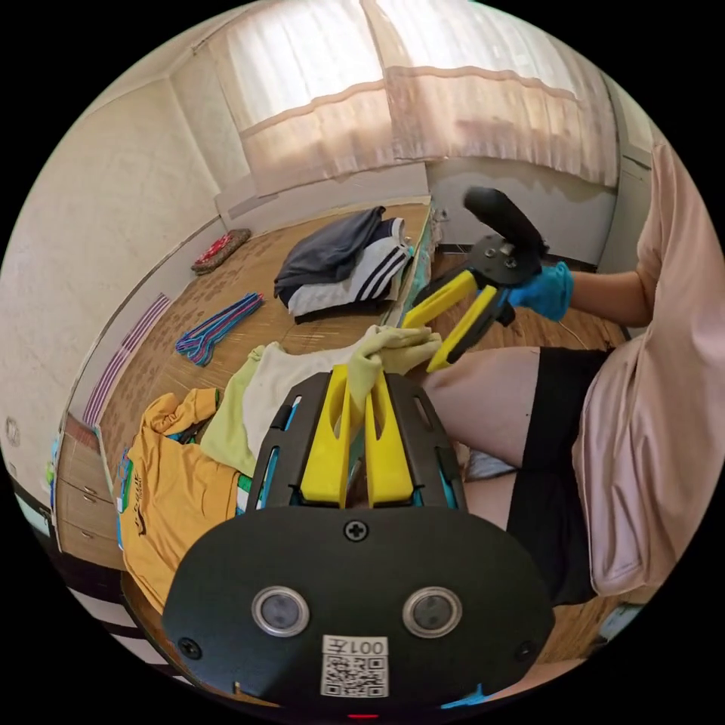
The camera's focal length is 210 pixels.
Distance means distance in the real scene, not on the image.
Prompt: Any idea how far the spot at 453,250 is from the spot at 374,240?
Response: 1426 mm

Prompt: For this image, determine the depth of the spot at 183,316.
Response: 1038 mm

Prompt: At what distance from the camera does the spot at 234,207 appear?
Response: 1443 mm

